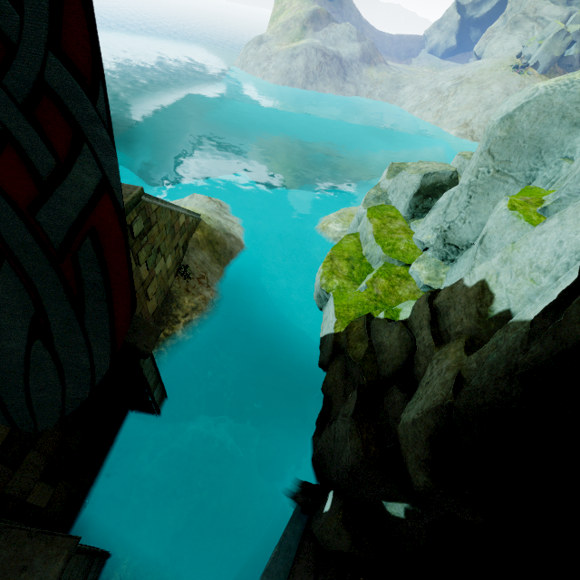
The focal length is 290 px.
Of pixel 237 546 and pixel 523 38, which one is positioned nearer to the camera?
pixel 237 546

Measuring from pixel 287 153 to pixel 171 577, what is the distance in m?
37.9

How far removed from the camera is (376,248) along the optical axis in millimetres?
9773

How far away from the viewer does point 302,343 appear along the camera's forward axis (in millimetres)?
10930

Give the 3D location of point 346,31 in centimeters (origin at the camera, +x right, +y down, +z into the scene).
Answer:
(852, -3892, 4362)

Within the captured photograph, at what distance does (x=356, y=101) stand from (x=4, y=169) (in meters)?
48.3

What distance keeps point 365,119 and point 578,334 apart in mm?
45891

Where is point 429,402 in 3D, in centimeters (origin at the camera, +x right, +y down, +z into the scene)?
(176, 143, 367)

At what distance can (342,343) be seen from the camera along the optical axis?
739 cm

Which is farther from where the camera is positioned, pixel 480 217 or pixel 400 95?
pixel 400 95

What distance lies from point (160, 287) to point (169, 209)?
2452 millimetres

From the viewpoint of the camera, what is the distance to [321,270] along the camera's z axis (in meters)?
9.52

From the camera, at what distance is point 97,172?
162cm

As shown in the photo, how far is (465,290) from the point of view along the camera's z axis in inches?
172

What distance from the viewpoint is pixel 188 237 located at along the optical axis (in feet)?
36.4

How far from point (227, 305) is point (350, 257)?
4955 mm

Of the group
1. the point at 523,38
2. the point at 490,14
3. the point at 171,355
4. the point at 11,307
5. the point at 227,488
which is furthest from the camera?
the point at 490,14

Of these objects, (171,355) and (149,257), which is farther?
(171,355)

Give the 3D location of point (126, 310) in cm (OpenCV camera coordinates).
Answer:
(-116, 14, 206)

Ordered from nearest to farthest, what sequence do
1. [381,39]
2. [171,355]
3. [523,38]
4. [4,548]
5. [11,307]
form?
[11,307] < [4,548] < [171,355] < [523,38] < [381,39]

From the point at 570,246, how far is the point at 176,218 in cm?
955

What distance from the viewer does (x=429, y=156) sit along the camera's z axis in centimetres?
3334

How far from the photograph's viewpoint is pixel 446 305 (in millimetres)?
4680
